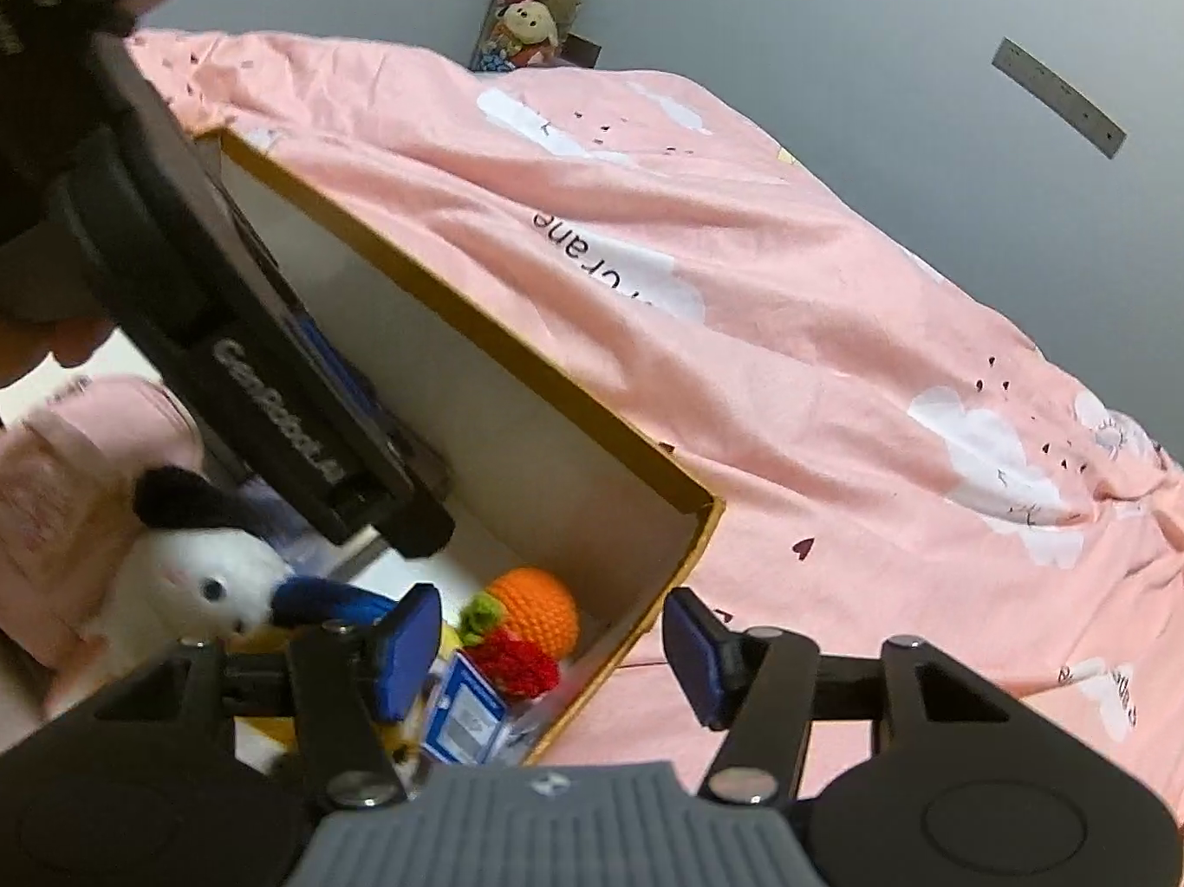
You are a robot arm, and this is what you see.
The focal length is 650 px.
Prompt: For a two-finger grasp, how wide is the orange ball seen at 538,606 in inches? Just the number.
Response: 1.5

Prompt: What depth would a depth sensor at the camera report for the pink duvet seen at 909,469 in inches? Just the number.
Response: 16.7

